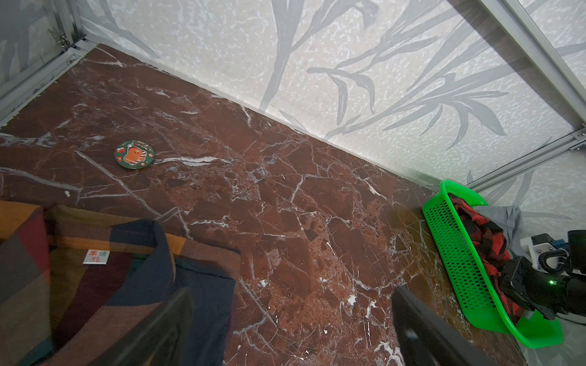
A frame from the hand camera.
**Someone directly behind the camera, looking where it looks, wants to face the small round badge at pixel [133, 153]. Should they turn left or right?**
left

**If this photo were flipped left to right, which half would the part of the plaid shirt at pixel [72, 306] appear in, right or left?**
right

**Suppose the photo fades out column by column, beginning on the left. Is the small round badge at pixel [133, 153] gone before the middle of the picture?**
yes

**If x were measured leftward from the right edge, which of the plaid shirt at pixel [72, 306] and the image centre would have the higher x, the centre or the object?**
the object

